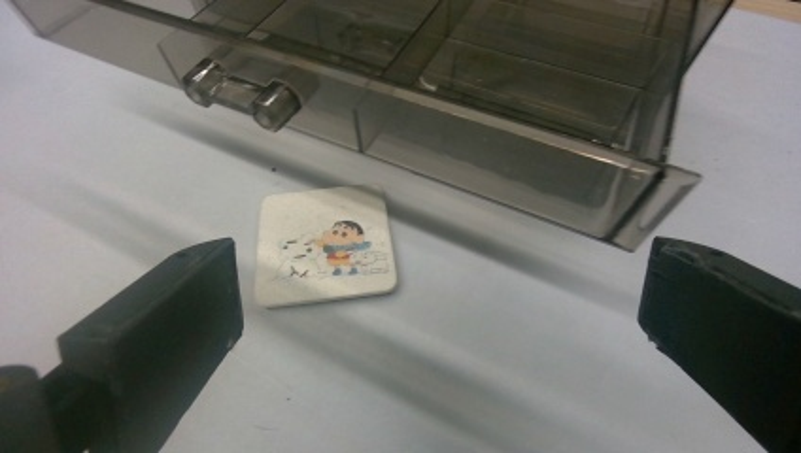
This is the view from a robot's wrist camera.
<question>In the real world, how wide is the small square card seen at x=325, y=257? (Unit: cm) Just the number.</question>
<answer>6</answer>
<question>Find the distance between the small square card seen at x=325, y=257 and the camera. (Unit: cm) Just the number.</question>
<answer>17</answer>
